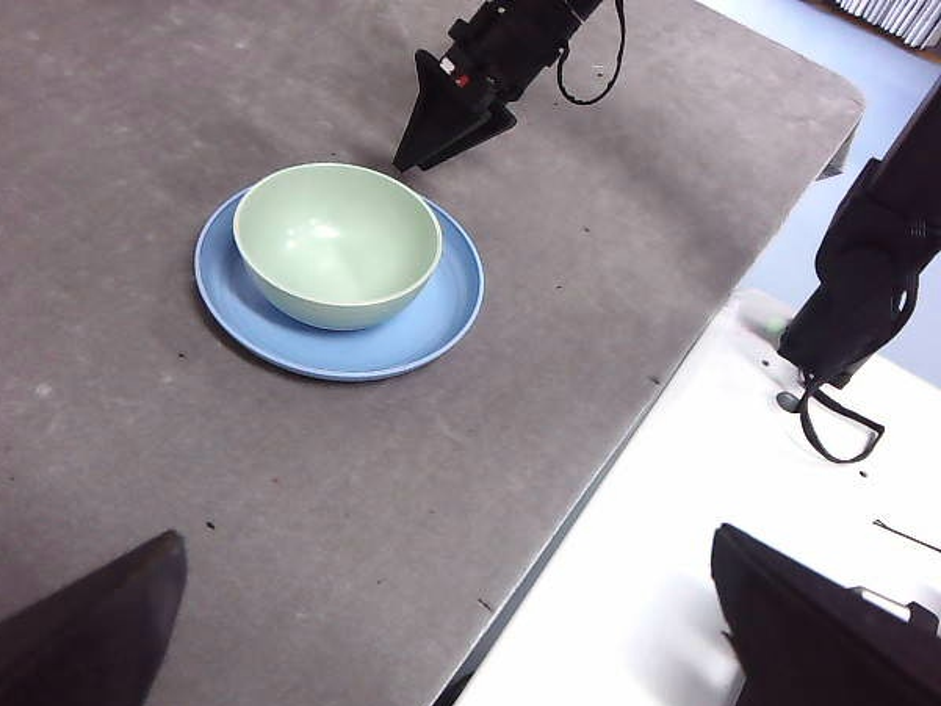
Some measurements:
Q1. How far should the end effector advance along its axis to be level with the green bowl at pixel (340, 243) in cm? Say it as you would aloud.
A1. Forty-two centimetres.

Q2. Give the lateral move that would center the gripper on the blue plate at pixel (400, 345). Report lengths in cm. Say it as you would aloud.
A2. Left: four centimetres.

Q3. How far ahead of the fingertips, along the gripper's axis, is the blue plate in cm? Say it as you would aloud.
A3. Thirty-six centimetres.

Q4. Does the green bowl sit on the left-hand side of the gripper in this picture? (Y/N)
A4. Y.

